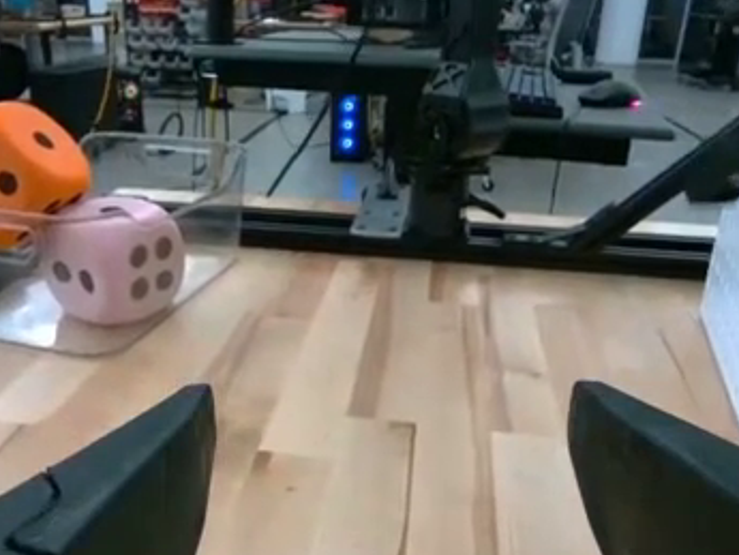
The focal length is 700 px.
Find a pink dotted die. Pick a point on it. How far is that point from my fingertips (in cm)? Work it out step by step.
Where the fingertips would meet: pixel (400, 412), depth ≈ 11.0 cm
Pink dotted die: pixel (116, 258), depth ≈ 50.2 cm
Ahead = object depth − fingertip depth = 50.2 − 11.0 = 39.2 cm
Right of the fingertips ≈ -16.9 cm
Down from the fingertips ≈ -4.3 cm
Straight-line distance = √(ahead² + right² + down²) = √(39.2² + (-16.9)² + (-4.3)²) = 42.9 cm
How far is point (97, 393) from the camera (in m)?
0.444
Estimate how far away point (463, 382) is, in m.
0.468
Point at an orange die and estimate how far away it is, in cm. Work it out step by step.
Location: (9, 166)
Edges: (8, 101), (8, 208)
Apparent span = 208 − 101 = 107 px
True span ≈ 7.9 cm
Distance from the camera = focal length × true span ÷ apparent span = 700 × 7.9 ÷ 107 = 51.7 cm
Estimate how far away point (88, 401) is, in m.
0.436
